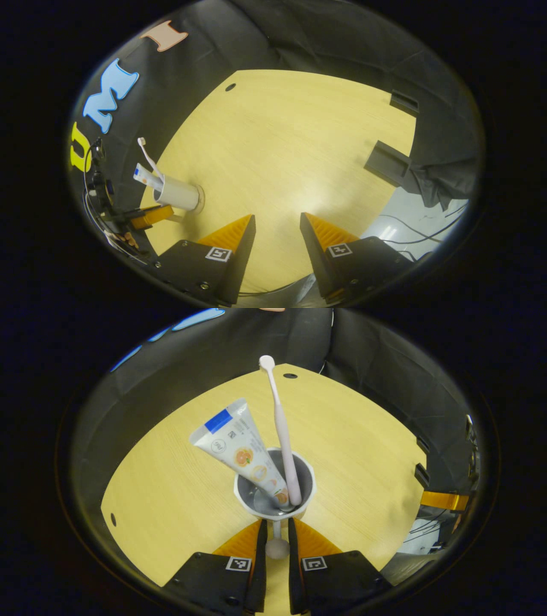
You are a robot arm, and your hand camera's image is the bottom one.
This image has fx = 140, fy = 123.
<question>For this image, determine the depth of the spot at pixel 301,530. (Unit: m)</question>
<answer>It's 0.115m away.</answer>
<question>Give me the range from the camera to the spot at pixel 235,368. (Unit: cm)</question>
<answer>The depth is 39.9cm.</answer>
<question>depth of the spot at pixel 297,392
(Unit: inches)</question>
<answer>About 16.3in from the camera.</answer>
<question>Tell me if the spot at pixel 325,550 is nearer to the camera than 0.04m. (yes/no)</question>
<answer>no</answer>
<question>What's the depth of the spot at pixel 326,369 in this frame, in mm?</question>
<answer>The camera is 582mm from the spot at pixel 326,369.</answer>
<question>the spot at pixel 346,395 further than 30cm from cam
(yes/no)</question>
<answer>yes</answer>
